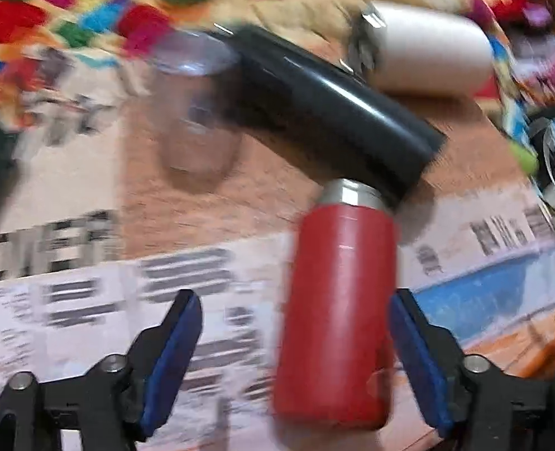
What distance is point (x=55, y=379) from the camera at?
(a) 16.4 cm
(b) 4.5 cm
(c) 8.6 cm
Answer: (a) 16.4 cm
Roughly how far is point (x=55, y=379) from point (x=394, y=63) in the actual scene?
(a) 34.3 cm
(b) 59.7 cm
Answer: (a) 34.3 cm
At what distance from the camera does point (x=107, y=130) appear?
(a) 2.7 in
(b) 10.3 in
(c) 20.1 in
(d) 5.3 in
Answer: (b) 10.3 in
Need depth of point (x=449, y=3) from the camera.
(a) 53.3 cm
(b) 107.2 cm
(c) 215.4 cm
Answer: (a) 53.3 cm
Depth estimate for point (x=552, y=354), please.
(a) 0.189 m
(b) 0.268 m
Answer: (a) 0.189 m
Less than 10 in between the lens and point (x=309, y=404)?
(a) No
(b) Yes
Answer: (b) Yes
